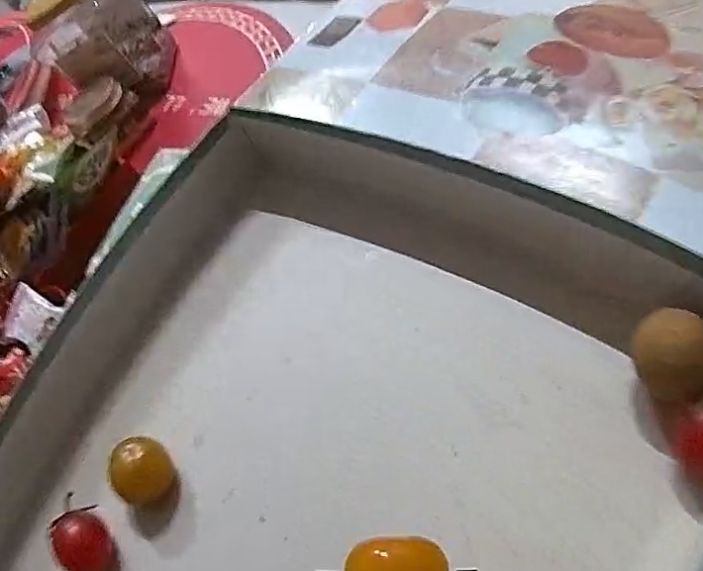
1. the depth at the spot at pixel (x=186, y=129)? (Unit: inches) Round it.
The depth is 25 inches.
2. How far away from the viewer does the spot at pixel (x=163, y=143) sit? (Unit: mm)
649 millimetres, roughly.
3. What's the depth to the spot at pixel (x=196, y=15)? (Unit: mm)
802 millimetres from the camera.
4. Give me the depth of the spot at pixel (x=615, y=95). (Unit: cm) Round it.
22 centimetres, roughly.
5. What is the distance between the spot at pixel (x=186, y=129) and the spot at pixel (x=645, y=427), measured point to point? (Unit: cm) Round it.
Around 60 centimetres, point to point.
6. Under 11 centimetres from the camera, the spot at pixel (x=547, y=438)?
No.
